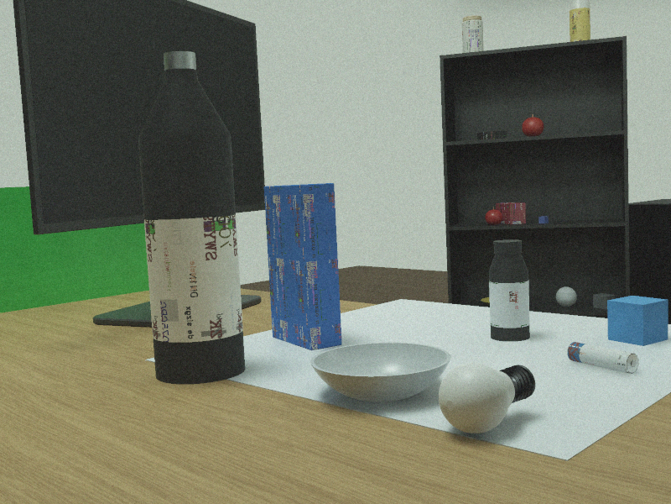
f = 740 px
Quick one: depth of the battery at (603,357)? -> 670 millimetres from the camera.
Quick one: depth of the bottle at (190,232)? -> 681 millimetres from the camera.
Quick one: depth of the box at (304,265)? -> 804 millimetres from the camera.
